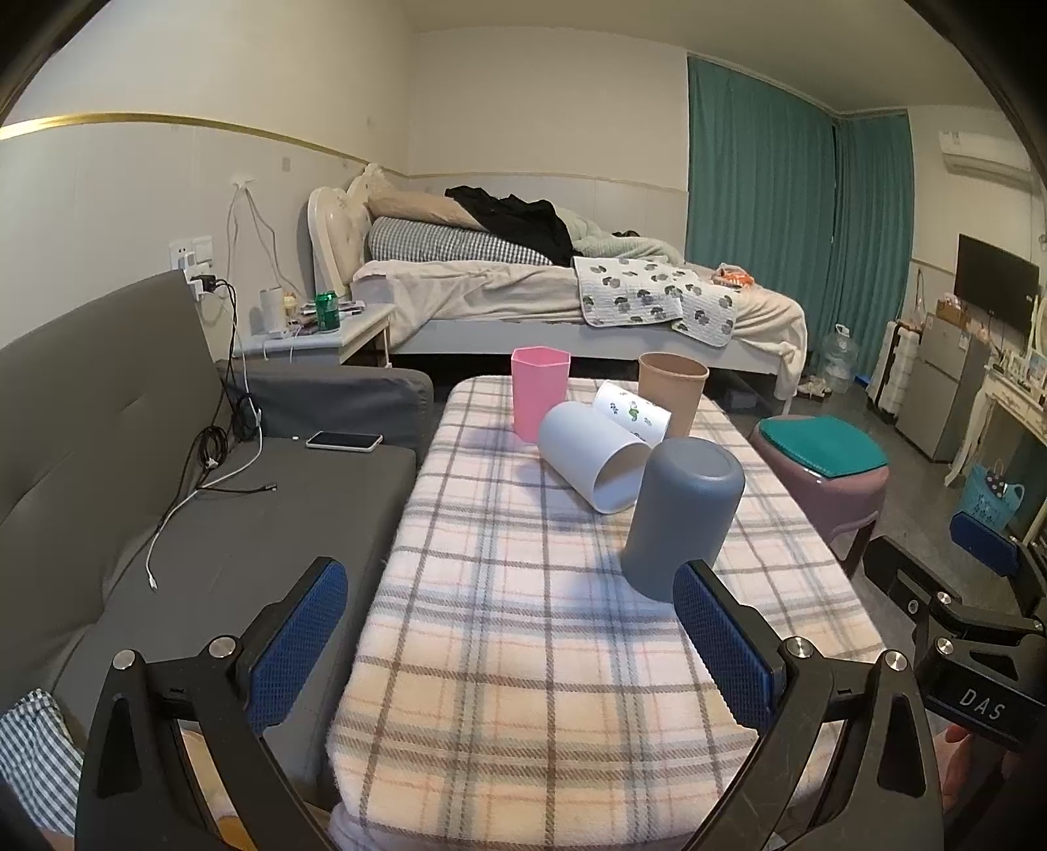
Q1. Someone faces the lens and wants the plain white cup at (593, 462). Starting from the phone, which way should they reach, their left or right?
A1. left

Q2. If the gripper drifted off the phone and ended up over the pink cup at (538, 392), which way did it drift, left or right?
A2. right

Q3. If the camera moved only as far as the phone is away, would it still fall short of the plain white cup at (593, 462)?
A3. no

